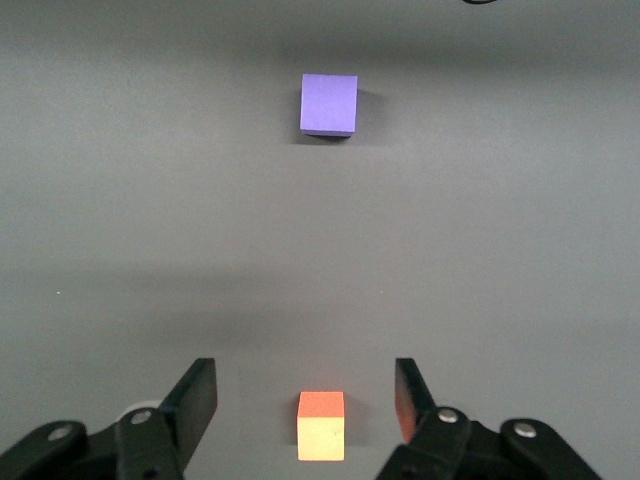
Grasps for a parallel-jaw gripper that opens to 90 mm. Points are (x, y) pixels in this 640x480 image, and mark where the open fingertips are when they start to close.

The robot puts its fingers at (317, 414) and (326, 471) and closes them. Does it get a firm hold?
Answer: No

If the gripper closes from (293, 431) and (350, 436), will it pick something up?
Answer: Yes

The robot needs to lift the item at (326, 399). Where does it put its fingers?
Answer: [[292, 424], [350, 423]]

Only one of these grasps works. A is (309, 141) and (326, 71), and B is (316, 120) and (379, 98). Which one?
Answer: A

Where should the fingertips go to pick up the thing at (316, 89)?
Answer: [[294, 105], [363, 110]]

